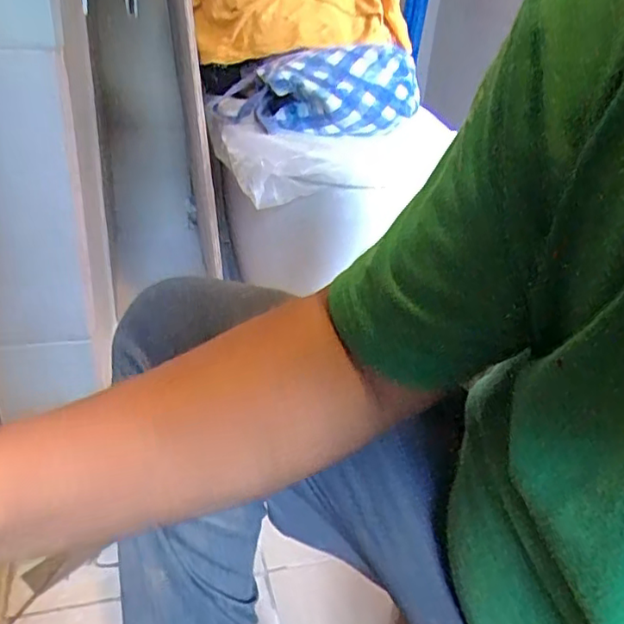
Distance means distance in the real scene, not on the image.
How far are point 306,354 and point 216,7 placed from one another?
0.841 metres

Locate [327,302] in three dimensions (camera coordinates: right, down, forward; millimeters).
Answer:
(9, -5, 357)

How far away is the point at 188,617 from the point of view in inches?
19.97

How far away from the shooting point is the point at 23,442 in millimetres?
267

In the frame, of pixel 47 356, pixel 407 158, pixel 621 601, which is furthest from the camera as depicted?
pixel 407 158

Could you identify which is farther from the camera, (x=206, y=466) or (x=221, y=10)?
(x=221, y=10)

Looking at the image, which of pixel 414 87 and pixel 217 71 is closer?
pixel 414 87

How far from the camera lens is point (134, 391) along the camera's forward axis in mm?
313

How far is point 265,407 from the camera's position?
0.327 metres

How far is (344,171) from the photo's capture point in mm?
860

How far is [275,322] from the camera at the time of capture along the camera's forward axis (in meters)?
0.353

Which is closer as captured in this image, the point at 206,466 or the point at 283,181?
the point at 206,466

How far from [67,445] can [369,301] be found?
0.163 meters

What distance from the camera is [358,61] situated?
855 mm

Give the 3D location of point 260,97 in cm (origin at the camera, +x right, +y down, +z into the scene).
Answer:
(-7.5, -31.5, 90.3)

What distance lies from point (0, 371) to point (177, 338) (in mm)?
262

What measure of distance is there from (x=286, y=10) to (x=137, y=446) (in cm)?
85.3

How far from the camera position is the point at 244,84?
0.967 m

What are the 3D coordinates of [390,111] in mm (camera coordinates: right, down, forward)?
(111, -285, 872)

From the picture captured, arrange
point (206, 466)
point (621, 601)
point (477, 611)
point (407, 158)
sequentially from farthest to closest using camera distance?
point (407, 158) > point (477, 611) > point (206, 466) > point (621, 601)

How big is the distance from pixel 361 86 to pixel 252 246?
28.1cm

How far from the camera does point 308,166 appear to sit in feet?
2.725

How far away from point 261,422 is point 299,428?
0.022 meters
